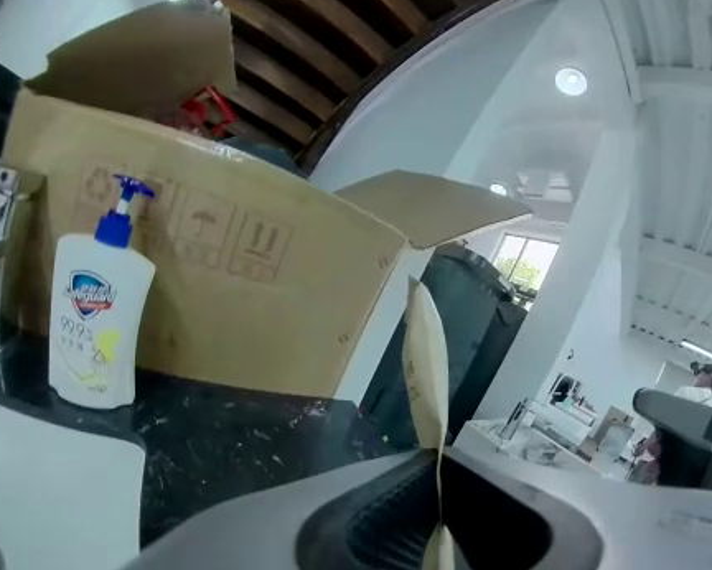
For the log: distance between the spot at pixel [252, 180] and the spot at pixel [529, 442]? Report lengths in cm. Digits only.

116.3

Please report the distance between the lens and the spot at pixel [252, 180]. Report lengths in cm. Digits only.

24.6

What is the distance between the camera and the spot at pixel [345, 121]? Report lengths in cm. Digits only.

191.8

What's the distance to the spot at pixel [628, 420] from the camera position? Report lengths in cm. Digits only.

263.8

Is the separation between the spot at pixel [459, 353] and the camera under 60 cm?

no

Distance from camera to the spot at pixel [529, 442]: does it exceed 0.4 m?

yes

